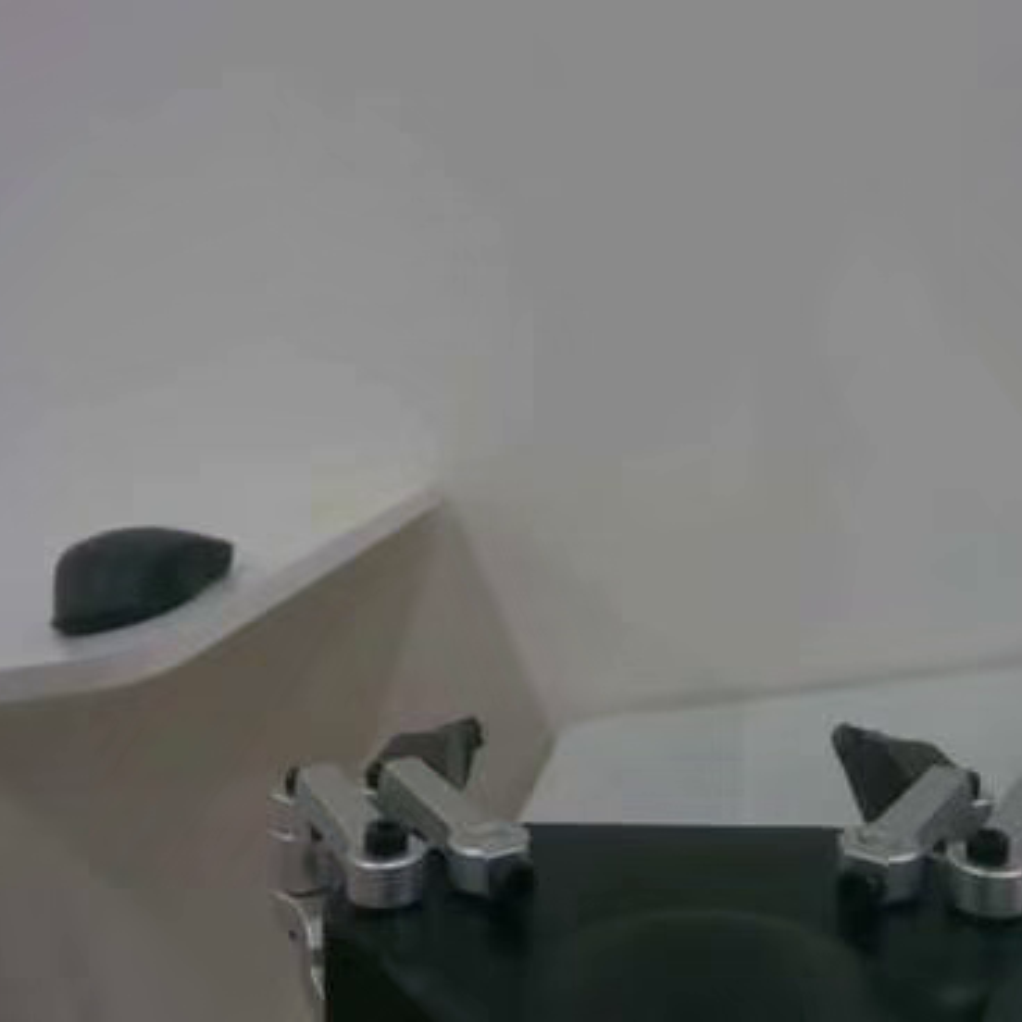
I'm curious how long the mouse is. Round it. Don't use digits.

nine centimetres

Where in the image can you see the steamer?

can't see any steamer

